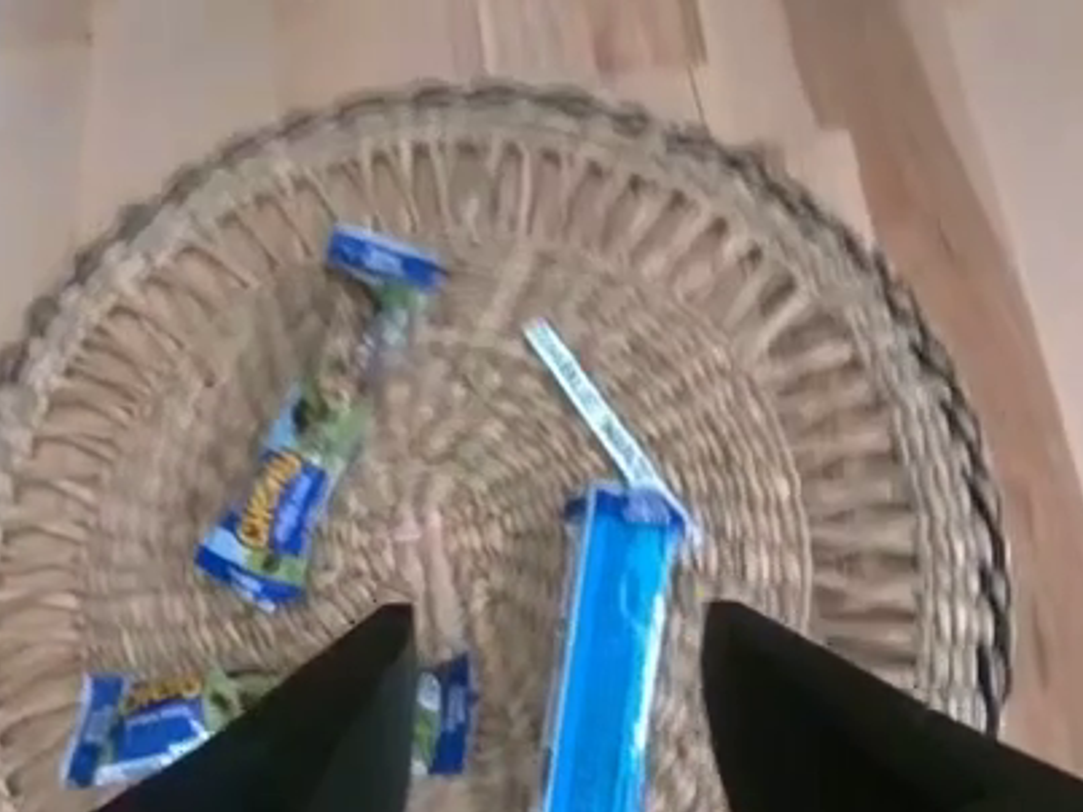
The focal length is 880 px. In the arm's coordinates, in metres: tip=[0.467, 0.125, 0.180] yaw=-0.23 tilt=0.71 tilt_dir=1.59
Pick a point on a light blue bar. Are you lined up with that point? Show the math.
Light blue bar: at (603, 705)
Going straight down, the gripper lands at: (628, 719)
Offset right in the image ≈ -0.007 m
Offset up in the image ≈ 0.004 m
Image right, in the arm's axes = (cos(yaw), sin(yaw)) = (cos(-0.23), sin(-0.23)) = (0.974, -0.228)
Image up, in the arm's axes = (-sin(yaw), cos(yaw)) = (0.228, 0.974)
Move = offset right × image right + offset up × image up = -0.007 × (0.974, -0.228) + 0.004 × (0.228, 0.974) = (-0.006, 0.005) m
Target = tip + move = (0.467, 0.125) + (-0.006, 0.005) = (0.461, 0.130) m
Distance to move = √((-0.006)² + 0.005²) = 0.008 m
Lined up (within 0.02 m)? 0.008 < 0.02, so yes
